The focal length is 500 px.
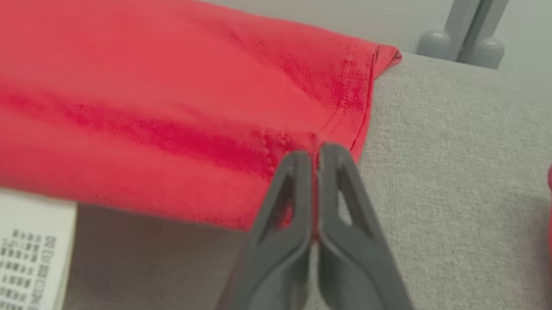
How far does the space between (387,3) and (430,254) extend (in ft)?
1.522

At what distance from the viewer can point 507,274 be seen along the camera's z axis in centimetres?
21.4

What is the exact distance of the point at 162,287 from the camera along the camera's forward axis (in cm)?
19.2

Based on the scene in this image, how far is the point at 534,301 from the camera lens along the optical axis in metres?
0.206

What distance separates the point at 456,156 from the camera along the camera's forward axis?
266mm

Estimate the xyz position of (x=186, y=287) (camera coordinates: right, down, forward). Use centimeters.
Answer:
(-3.3, 4.9, 19.3)

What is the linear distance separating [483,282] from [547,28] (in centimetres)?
50.1

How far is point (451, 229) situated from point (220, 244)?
0.104 meters

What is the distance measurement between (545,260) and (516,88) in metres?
0.147

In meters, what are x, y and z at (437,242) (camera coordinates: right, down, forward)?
(0.072, 0.039, 0.222)

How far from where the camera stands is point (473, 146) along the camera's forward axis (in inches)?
10.77

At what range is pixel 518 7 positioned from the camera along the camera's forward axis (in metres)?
0.582

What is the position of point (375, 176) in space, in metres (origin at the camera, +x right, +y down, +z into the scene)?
(0.049, 0.011, 0.246)

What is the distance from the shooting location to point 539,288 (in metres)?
0.211

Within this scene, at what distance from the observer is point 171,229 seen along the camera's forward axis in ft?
0.682

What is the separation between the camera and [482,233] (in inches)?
9.00
